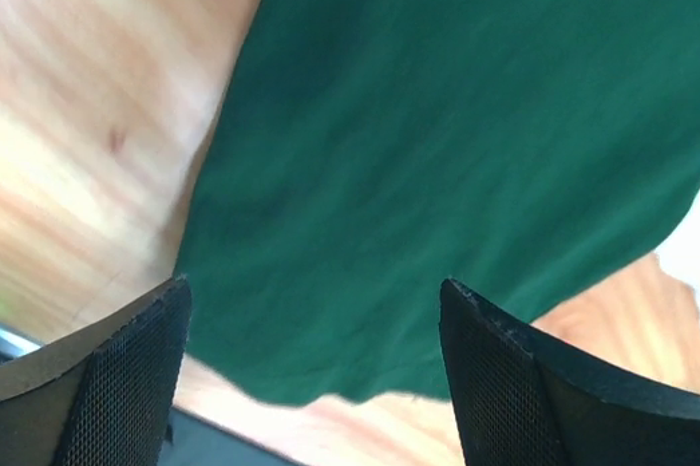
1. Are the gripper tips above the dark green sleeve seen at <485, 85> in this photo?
no
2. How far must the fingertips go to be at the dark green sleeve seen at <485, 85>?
approx. 4 inches
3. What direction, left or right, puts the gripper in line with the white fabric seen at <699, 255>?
right
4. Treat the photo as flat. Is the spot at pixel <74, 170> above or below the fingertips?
above
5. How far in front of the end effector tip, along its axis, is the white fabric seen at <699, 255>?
approx. 3 inches
